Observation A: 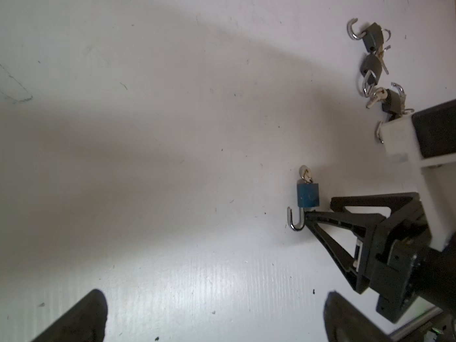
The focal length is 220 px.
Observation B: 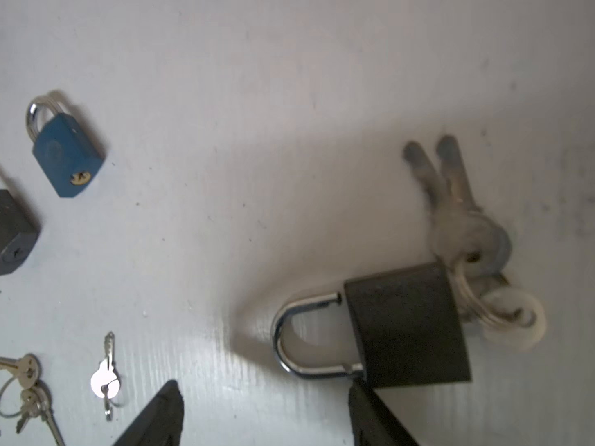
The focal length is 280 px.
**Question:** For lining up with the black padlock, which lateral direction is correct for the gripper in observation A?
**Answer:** right

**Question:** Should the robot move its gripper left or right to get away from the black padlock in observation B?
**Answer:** left

